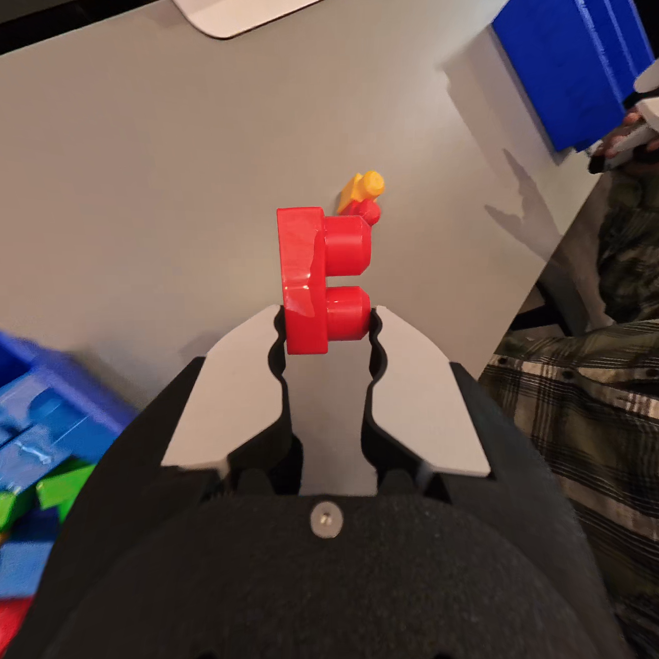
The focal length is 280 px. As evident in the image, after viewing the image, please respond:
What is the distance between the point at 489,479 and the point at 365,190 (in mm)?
296

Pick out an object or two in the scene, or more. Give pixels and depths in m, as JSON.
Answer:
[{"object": "flat red two-stud block", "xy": [314, 277], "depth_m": 0.118}, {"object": "grey table", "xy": [142, 177], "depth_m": 0.256}, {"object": "yellow one-stud block", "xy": [364, 188], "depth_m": 0.294}, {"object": "red one-stud block", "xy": [371, 211], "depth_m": 0.288}]

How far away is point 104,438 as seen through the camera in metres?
0.20

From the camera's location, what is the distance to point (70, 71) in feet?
0.78

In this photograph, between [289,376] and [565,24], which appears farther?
[565,24]

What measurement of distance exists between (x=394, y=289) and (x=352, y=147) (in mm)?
190

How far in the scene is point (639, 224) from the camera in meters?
0.42

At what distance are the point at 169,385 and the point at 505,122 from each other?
26.19 inches

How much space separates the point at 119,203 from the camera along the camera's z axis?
0.25m

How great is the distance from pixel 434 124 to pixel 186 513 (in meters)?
0.54

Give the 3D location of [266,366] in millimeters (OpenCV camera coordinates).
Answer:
(-20, 12, 88)

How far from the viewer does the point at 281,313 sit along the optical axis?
118 mm

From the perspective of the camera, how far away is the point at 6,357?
6.87 inches

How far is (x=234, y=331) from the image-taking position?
105mm

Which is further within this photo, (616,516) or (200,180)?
(616,516)

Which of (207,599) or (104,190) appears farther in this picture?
(104,190)

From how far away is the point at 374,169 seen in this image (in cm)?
36.6

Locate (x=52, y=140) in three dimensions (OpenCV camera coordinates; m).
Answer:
(-0.231, -0.157, 0.230)
